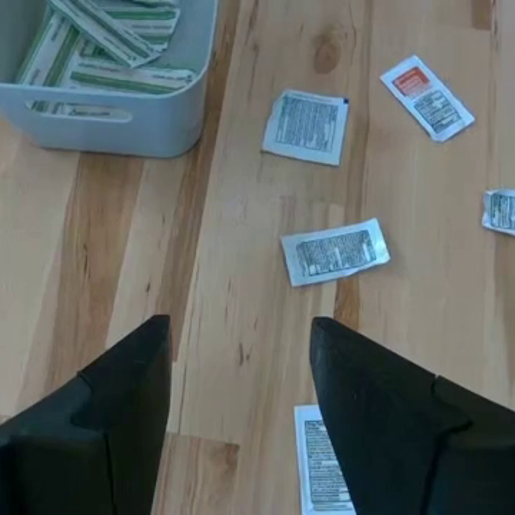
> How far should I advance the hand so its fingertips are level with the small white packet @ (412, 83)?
23.8cm
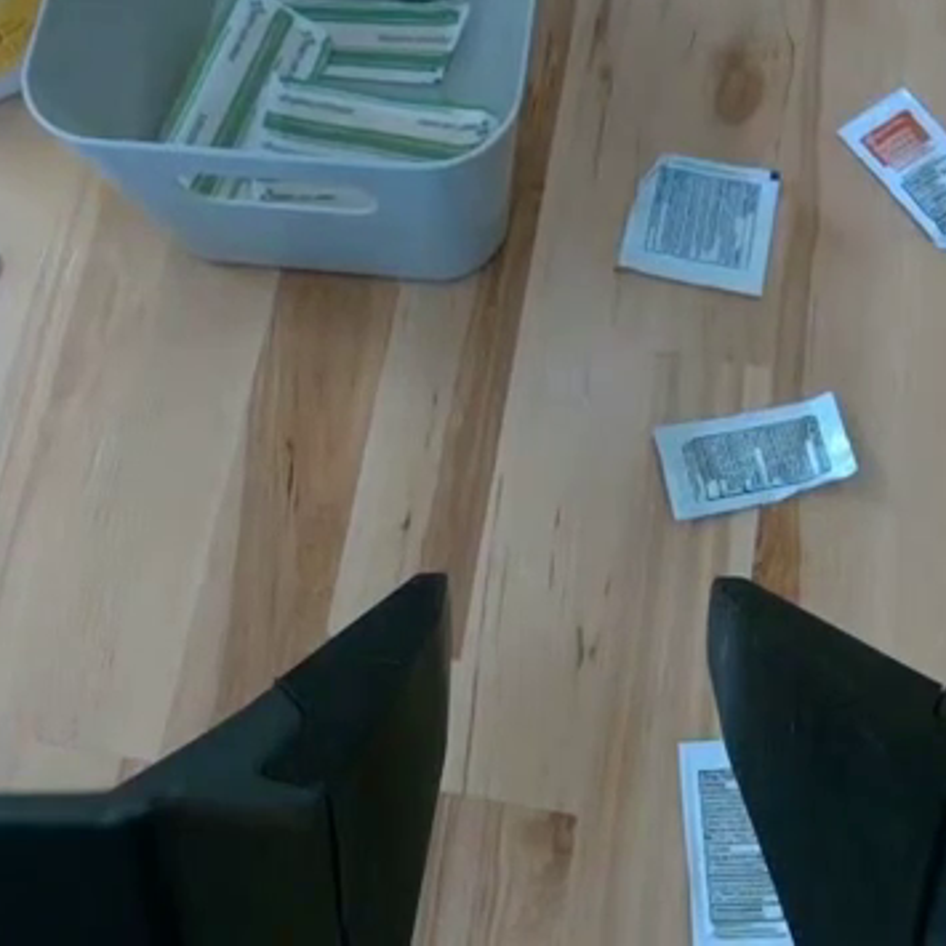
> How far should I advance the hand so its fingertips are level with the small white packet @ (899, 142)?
23.9cm
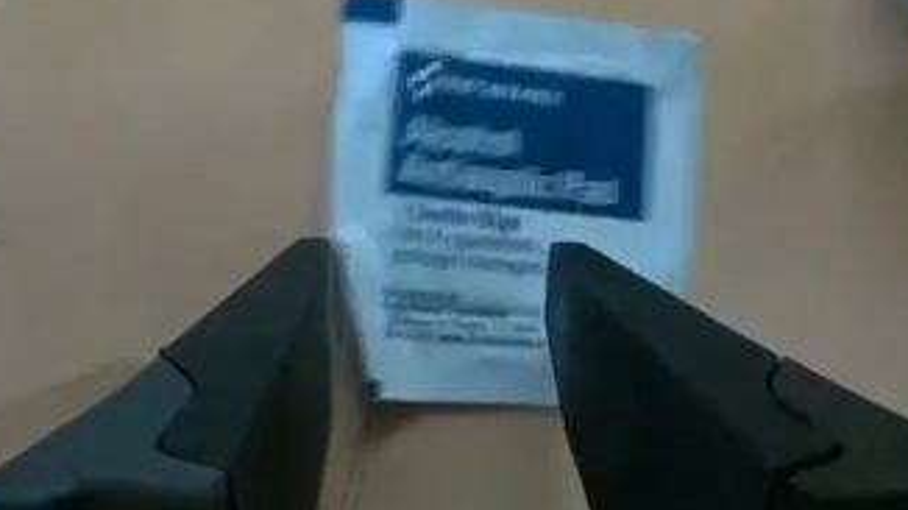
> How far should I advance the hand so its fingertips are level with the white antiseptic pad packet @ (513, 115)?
1.6cm
